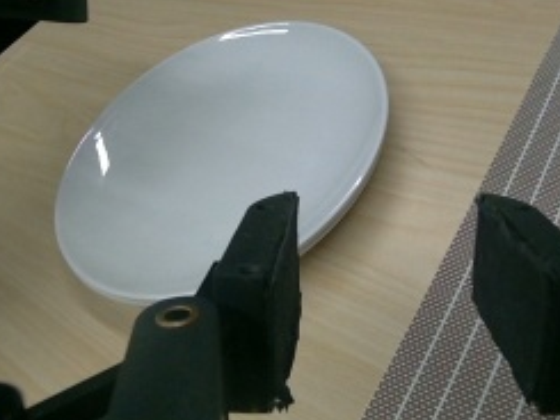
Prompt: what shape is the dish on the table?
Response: it's round.

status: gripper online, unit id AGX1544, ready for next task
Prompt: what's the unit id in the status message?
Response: it's AGX1544

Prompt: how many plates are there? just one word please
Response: one

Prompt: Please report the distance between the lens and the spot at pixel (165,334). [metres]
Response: 0.067 meters

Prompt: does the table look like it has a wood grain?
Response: yes, it has a light wood grain.

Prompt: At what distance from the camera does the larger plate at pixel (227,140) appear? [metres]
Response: 0.314 meters

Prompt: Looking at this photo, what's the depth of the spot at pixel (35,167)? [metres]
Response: 0.384 meters

